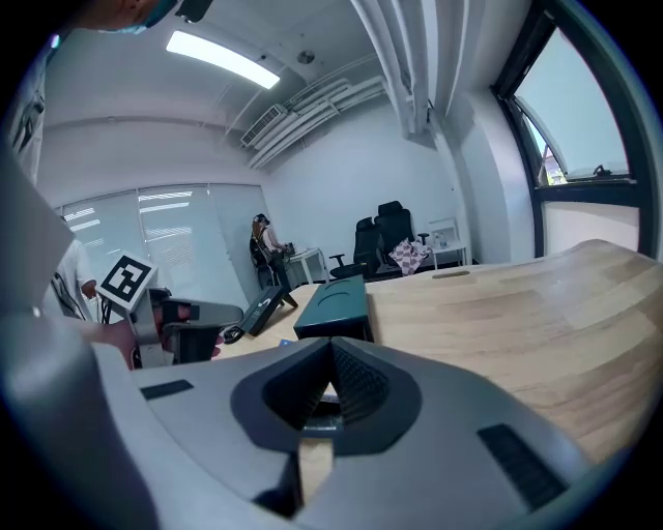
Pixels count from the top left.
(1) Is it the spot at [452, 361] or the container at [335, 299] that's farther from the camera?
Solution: The container at [335, 299].
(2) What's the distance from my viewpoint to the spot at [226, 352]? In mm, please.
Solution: 377 millimeters.
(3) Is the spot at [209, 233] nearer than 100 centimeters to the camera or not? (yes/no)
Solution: No.
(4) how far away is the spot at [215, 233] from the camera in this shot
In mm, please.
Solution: 2211 millimeters.
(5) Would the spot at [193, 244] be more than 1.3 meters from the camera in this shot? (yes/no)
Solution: Yes.
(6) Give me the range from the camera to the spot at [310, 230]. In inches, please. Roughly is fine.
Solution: 116 inches.
